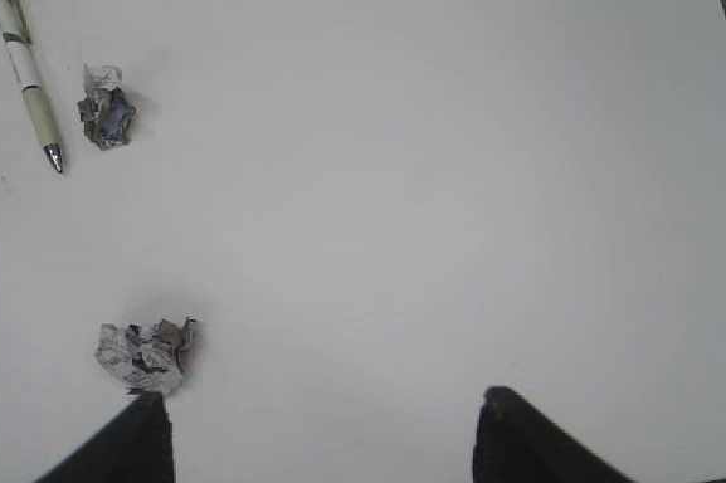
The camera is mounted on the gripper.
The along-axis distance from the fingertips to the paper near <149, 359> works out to 0.17 metres.
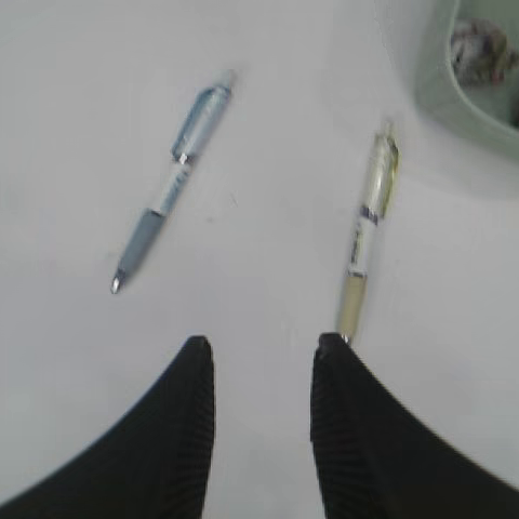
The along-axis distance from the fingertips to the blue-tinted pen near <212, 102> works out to 0.22 metres.
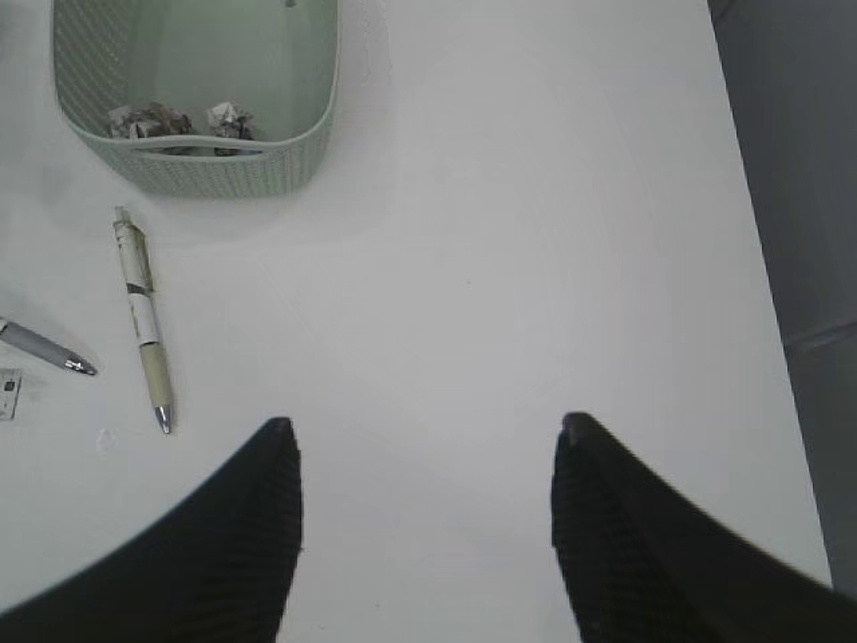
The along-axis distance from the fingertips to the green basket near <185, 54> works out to 0.41 metres.
